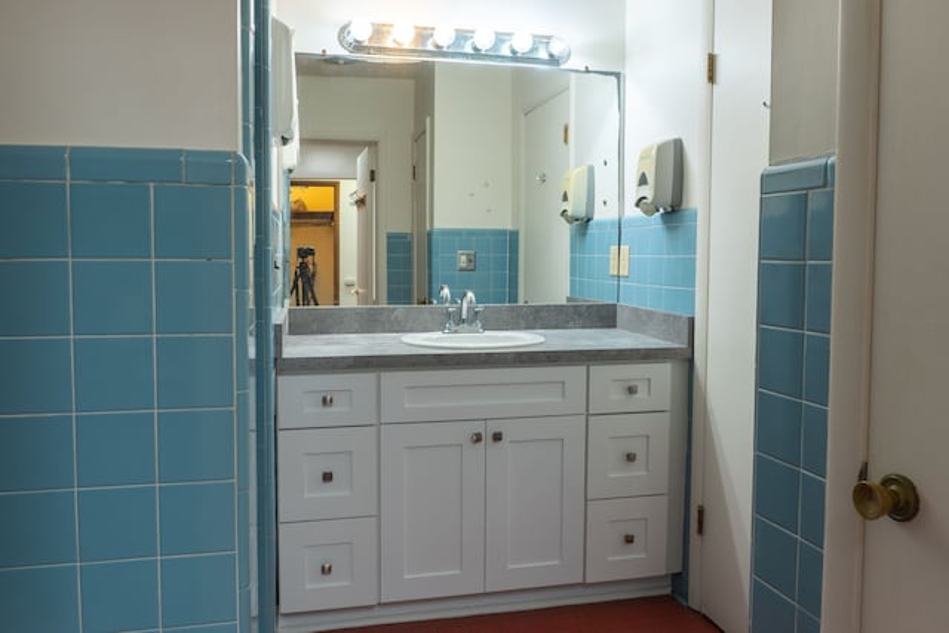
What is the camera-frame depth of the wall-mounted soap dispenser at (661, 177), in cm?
263.9
